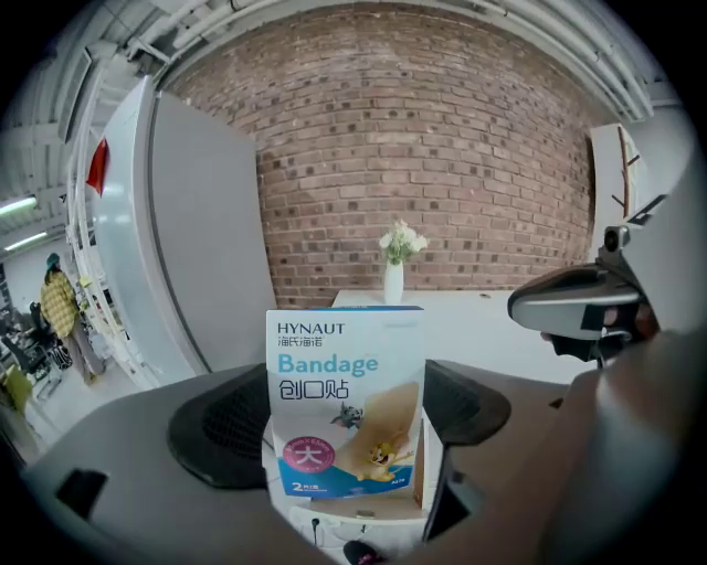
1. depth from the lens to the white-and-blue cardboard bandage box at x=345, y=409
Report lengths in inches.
2.8 inches
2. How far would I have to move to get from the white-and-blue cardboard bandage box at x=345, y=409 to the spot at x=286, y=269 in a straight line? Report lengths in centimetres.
87.5 centimetres
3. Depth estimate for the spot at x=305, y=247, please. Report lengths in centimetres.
80.7 centimetres
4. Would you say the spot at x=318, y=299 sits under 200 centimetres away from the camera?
Yes
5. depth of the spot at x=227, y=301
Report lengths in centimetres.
50.4 centimetres
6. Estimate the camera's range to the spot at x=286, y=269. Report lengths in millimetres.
862 millimetres
